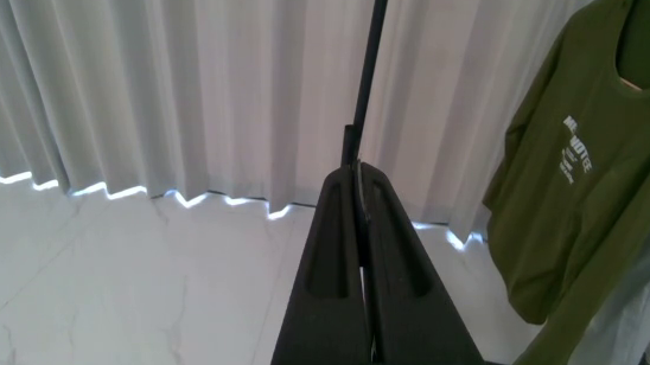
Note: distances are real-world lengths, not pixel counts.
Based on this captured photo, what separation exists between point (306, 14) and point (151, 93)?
2.208ft

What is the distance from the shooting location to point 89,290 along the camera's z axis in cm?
128.6

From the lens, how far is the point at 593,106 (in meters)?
0.636

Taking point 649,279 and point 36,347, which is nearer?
point 649,279

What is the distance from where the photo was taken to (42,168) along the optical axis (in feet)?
5.498

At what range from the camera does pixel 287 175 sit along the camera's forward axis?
5.534 ft

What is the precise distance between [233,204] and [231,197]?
3.6 cm

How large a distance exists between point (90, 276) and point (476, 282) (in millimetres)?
1426

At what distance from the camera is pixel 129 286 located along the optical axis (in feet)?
4.315

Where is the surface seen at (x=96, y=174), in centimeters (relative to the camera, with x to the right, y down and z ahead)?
(-101.9, -3.4, 170.2)

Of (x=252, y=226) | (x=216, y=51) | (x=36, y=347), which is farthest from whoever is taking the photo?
(x=252, y=226)

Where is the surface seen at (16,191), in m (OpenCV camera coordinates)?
(-1.368, 0.039, 1.672)

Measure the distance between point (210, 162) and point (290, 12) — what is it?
29.26 inches

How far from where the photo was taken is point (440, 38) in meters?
1.332

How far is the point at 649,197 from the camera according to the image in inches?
20.34

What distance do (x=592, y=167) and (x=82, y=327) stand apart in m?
1.388

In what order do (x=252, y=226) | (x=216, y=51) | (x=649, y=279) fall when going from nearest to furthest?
(x=649, y=279), (x=216, y=51), (x=252, y=226)

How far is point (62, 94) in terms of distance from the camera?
147.6 cm

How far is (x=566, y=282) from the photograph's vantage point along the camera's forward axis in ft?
2.090

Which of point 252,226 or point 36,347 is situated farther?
point 252,226

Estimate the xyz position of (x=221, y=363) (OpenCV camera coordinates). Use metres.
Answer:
(-0.303, 0.532, 1.116)

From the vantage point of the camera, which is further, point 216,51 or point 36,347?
point 216,51

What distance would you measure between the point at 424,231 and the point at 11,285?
158.3 centimetres
